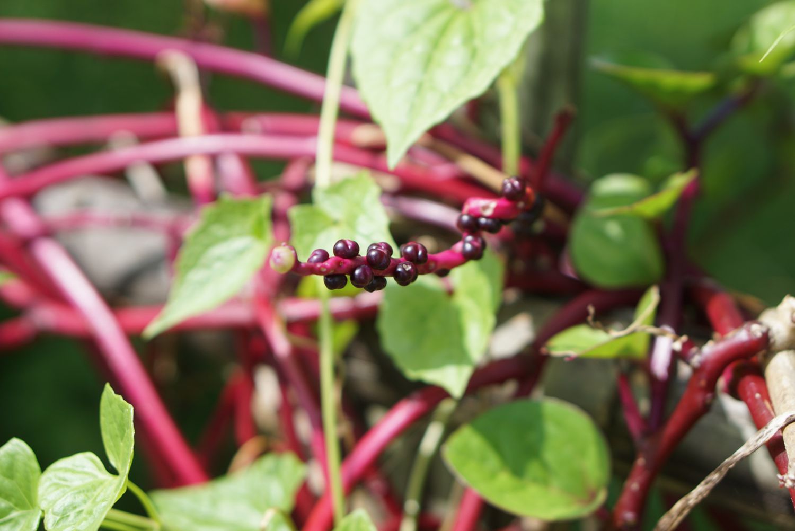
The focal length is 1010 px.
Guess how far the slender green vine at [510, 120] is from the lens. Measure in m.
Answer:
0.358 metres
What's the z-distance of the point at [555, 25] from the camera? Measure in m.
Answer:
0.395 metres
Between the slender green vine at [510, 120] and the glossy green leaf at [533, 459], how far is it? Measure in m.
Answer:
0.130 metres
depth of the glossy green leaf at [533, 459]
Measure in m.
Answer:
0.282 metres
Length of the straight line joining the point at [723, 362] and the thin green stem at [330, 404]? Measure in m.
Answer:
0.116 metres
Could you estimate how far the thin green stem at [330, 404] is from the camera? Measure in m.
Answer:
0.304 metres
